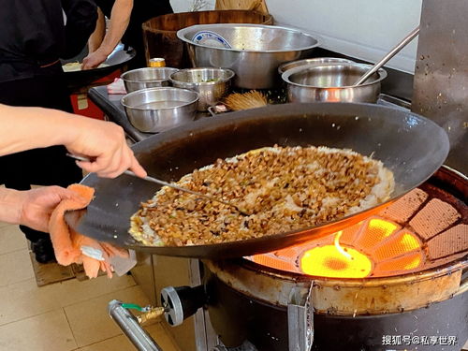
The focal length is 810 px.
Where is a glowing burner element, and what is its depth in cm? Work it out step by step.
Pixel: (382, 242)
Endpoints: (247, 257), (466, 222)
Apparent size = √((466 - 247)² + (257 - 222)²) = 222 px
True size ≈ 40.9 cm
Distance = focal length · true size / apparent size = 810 · 40.9 / 222 = 149.2 cm
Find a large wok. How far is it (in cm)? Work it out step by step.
Pixel: (256, 131)
Endpoints: (68, 212), (439, 128)
Apparent size = √((439 - 68)² + (212 - 128)²) = 380 px
True size ≈ 72.8 cm
Distance = focal length · true size / apparent size = 810 · 72.8 / 380 = 155.2 cm
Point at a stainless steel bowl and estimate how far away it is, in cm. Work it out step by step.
Pixel: (248, 51)
Endpoints: (188, 48), (310, 53)
Apparent size = √((310 - 188)² + (53 - 48)²) = 122 px
True size ≈ 31.8 cm
Distance = focal length · true size / apparent size = 810 · 31.8 / 122 = 211.1 cm
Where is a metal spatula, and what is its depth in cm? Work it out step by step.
Pixel: (169, 185)
Endpoints: (66, 153), (248, 213)
Apparent size = √((248 - 66)² + (213 - 153)²) = 192 px
True size ≈ 33.4 cm
Distance = focal length · true size / apparent size = 810 · 33.4 / 192 = 140.9 cm
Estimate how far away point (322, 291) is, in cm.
131.9
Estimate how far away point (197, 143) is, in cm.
160.3
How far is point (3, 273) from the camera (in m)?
2.721
